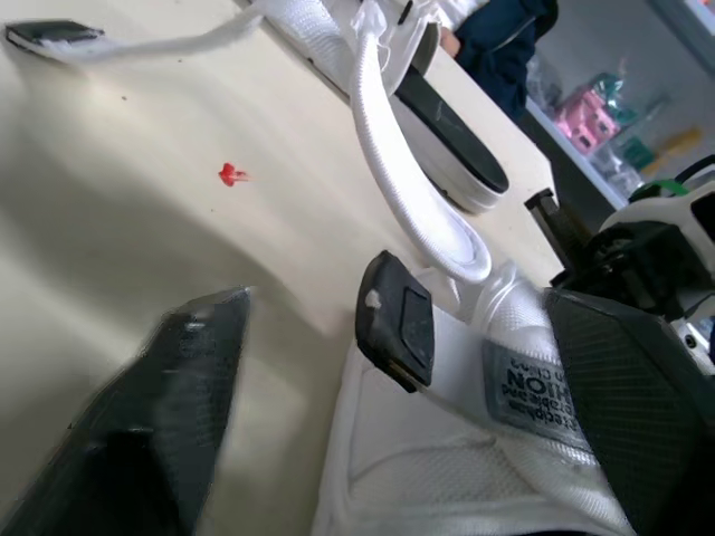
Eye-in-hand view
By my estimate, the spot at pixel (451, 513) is 0.092 m from the camera.
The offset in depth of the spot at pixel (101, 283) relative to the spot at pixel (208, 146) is -0.062 m.
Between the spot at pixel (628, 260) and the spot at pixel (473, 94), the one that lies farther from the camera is the spot at pixel (473, 94).
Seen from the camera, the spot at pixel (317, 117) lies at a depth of 0.259 m.
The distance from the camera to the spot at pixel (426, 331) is 0.090 m.
